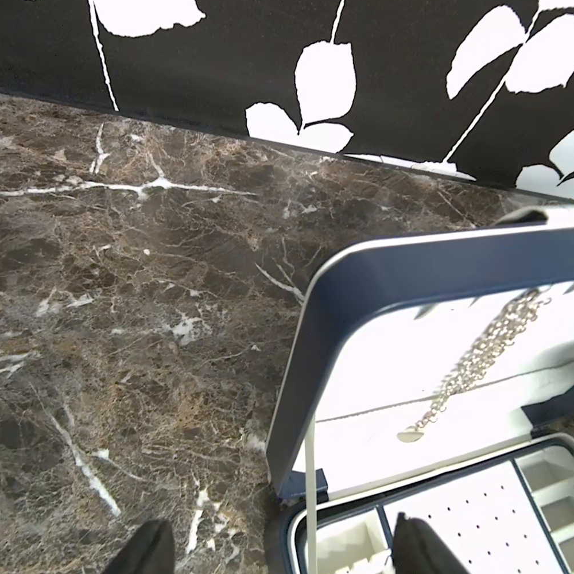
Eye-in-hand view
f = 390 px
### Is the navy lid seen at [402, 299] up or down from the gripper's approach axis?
up

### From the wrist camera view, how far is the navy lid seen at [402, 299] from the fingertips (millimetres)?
roughly 76 millimetres

